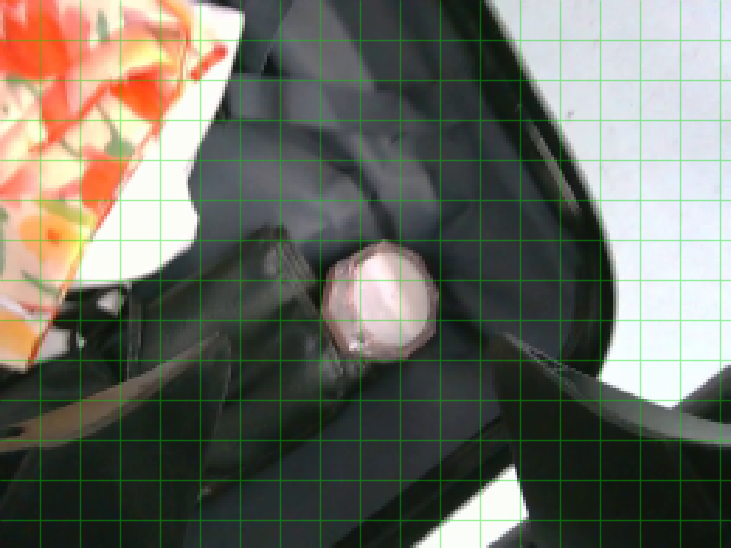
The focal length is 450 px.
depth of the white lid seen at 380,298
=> 0.250 meters
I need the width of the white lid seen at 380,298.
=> 0.068 meters
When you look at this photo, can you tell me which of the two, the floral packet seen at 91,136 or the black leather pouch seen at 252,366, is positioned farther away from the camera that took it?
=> the black leather pouch
